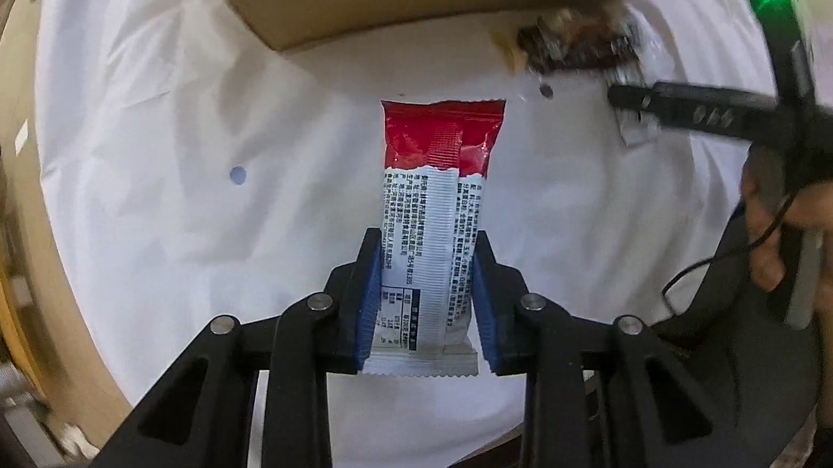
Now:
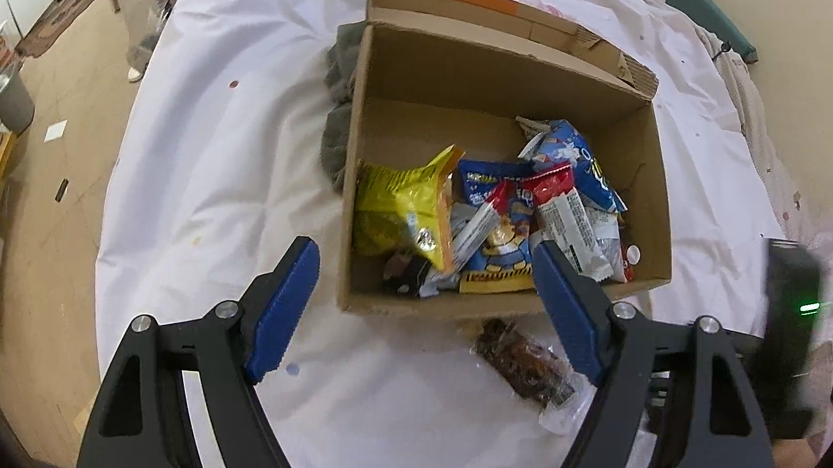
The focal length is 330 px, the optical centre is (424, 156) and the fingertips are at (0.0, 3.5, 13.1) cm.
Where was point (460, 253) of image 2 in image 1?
out of view
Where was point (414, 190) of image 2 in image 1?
out of view
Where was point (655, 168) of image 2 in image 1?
out of view
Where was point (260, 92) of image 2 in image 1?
out of view
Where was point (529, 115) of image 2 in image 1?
out of view
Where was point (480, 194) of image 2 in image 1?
out of view
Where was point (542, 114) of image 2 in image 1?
out of view
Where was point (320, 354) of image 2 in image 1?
[265, 139]
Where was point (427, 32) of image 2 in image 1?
out of view
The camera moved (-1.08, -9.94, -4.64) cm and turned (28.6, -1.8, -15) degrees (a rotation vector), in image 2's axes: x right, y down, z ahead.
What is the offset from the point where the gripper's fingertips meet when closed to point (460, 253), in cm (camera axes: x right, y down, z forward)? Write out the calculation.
Same point in image 1: out of view, so can't triangulate
Depth by eye ≈ 21.9 cm
Right of the camera ≈ 2.5 cm
Down from the camera ≈ 6.7 cm
Offset = (right, down, depth) − fingertips = (2.5, 6.7, 21.9) − (0.0, 3.5, 13.1) = (2.5, 3.2, 8.8) cm
If I closed now, would that point be between the fingertips? no
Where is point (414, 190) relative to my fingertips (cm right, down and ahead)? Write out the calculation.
Same point in image 1: out of view, so can't triangulate
Depth by eye ≈ 21.3 cm
Right of the camera = (x − centre x) × depth ÷ focal length = (414 − 424) × 21.3 ÷ 330 = -0.6 cm
Down from the camera = (y − centre y) × depth ÷ focal length = (190 − 156) × 21.3 ÷ 330 = 2.2 cm
Offset = (right, down, depth) − fingertips = (-0.6, 2.2, 21.3) − (0.0, 3.5, 13.1) = (-0.6, -1.3, 8.2) cm
If I closed now, would that point be between the fingertips? no
